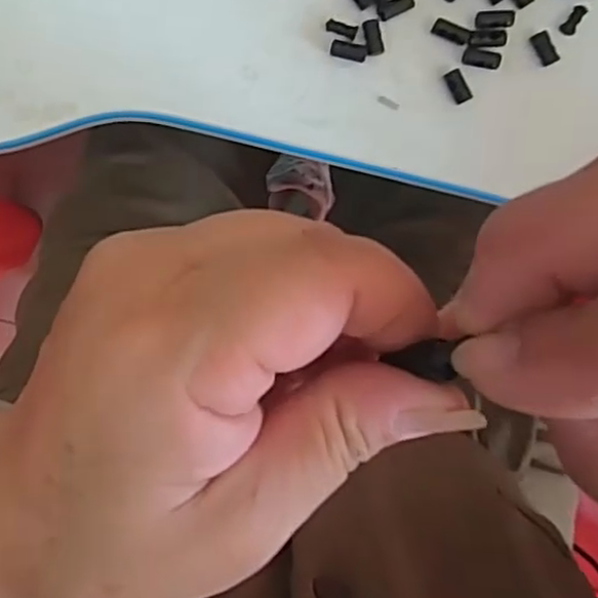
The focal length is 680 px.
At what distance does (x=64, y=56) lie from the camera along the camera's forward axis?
0.336 metres

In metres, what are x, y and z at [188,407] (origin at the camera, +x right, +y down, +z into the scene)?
(-0.020, 0.019, 0.121)

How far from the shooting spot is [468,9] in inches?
14.31

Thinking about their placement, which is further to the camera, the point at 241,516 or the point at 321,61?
the point at 321,61

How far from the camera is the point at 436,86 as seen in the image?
363 mm

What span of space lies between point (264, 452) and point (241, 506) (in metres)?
0.011

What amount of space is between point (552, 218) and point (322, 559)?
0.604 feet

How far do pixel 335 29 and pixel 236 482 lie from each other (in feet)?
0.916

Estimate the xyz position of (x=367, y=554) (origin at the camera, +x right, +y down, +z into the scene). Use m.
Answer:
(0.023, 0.093, 0.273)

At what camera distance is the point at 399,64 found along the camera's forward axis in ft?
1.176

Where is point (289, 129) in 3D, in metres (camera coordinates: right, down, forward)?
(-0.006, -0.091, 0.355)

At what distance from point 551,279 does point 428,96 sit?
0.868 feet

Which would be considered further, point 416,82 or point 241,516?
point 416,82

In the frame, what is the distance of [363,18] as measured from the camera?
0.351m

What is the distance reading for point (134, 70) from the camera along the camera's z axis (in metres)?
0.346

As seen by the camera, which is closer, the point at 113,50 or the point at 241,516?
the point at 241,516

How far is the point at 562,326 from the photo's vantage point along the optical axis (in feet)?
0.386

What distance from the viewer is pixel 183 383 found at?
0.392ft

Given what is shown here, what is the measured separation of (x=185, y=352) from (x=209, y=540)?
0.040 m

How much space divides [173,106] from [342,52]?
9.4 cm

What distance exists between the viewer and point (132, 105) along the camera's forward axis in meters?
0.350
